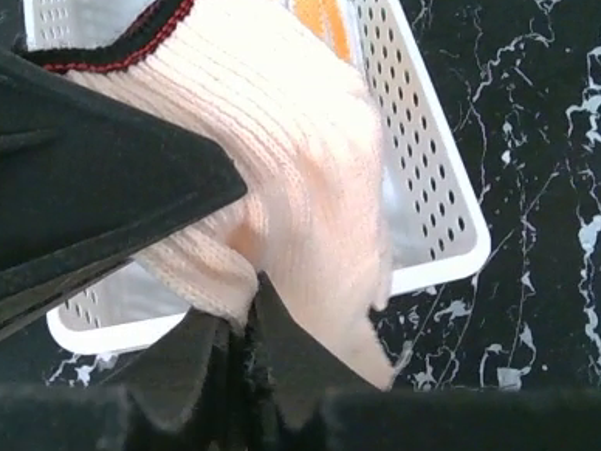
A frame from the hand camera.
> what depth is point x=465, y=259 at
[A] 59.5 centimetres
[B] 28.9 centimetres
[B]
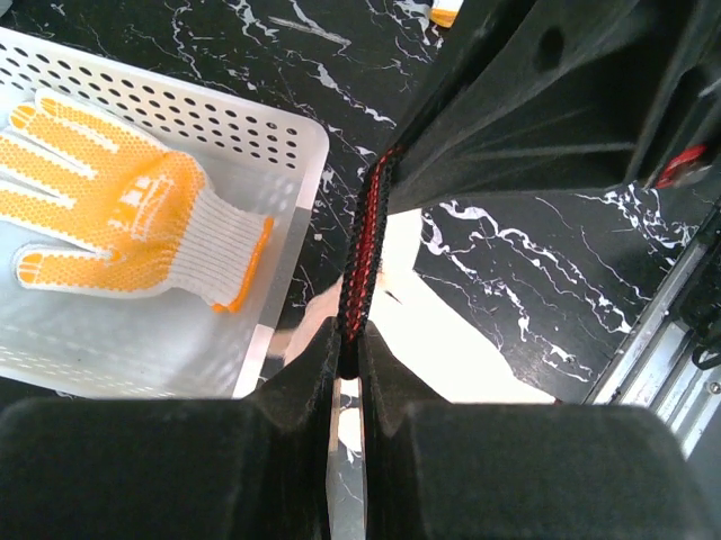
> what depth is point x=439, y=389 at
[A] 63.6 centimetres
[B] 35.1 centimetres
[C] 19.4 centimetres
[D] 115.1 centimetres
[B]
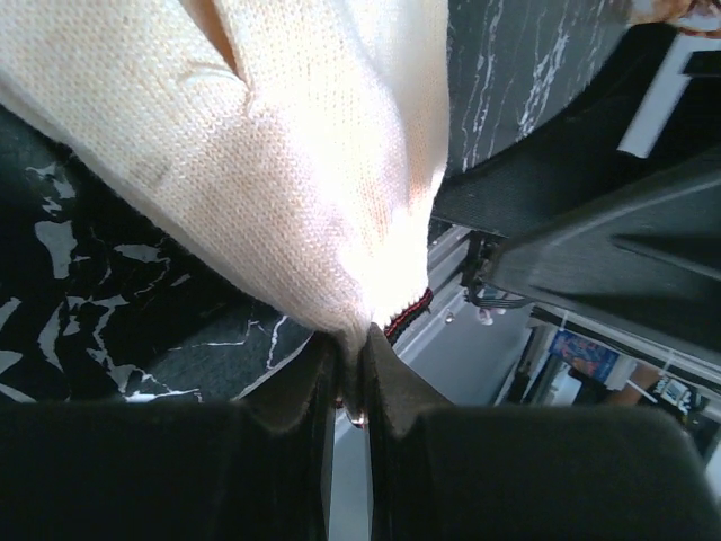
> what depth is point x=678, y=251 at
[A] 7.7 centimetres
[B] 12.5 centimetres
[B]
